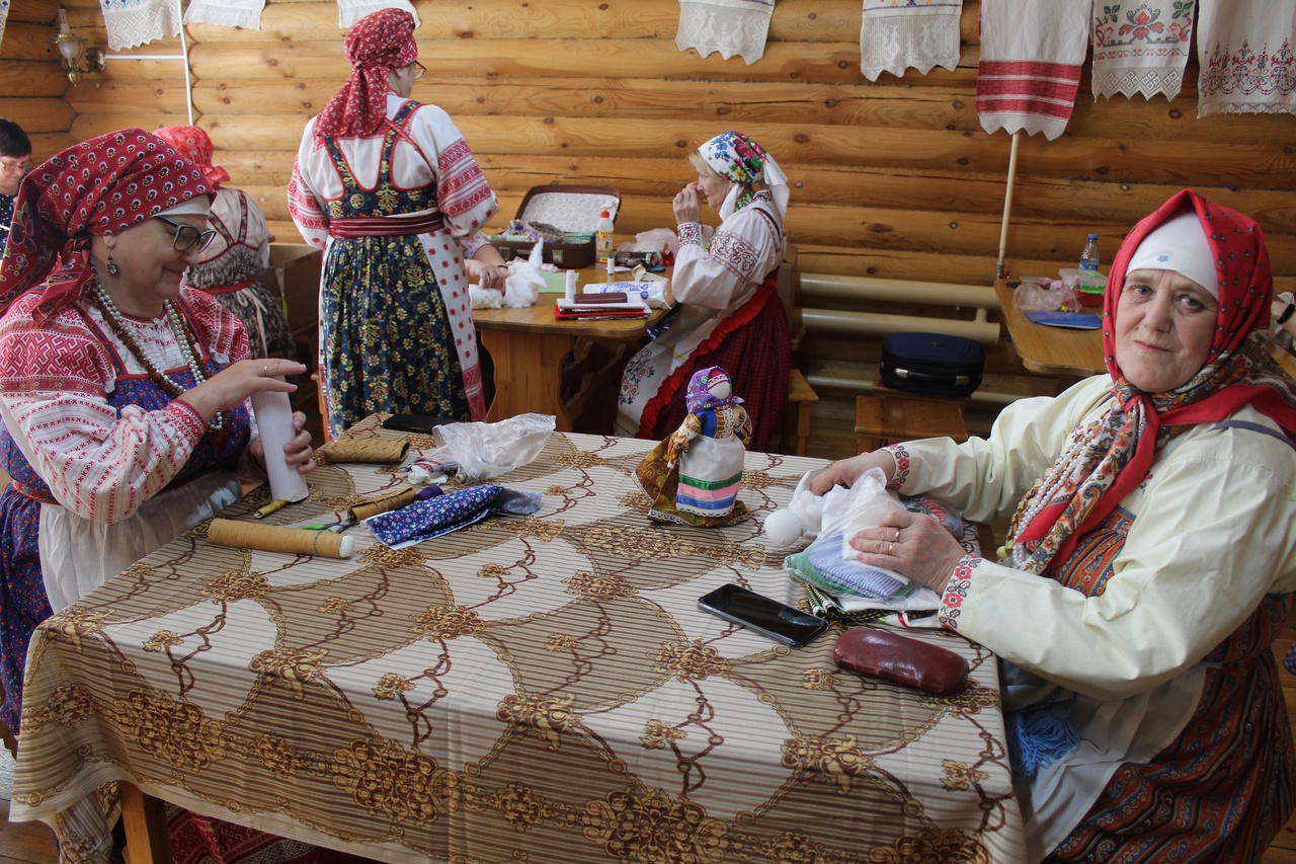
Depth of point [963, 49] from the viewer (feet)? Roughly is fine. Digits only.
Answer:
11
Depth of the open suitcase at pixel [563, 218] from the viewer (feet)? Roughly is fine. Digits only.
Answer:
12
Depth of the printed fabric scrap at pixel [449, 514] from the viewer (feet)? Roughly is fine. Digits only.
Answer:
6
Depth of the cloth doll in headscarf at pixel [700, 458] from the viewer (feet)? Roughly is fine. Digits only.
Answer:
5
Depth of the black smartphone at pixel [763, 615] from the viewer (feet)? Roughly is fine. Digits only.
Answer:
5
